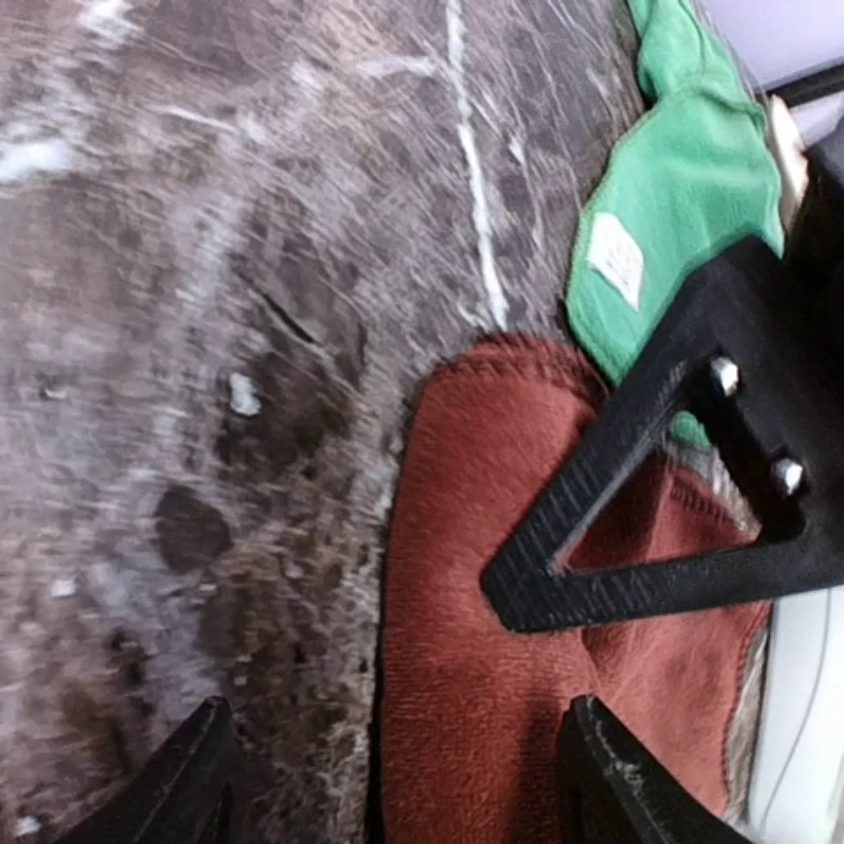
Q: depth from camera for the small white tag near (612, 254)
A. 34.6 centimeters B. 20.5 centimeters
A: B. 20.5 centimeters
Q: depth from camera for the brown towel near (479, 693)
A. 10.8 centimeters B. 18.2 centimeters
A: A. 10.8 centimeters
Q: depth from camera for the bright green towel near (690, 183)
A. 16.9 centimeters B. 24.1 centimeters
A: B. 24.1 centimeters
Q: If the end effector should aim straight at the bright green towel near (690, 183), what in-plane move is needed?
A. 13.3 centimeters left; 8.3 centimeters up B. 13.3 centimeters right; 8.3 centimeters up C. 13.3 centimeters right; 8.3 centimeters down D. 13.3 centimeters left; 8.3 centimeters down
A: B. 13.3 centimeters right; 8.3 centimeters up
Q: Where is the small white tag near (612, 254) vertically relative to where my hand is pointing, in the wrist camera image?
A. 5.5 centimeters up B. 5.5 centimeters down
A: A. 5.5 centimeters up
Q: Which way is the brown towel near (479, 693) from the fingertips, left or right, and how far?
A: 1.5 centimeters right
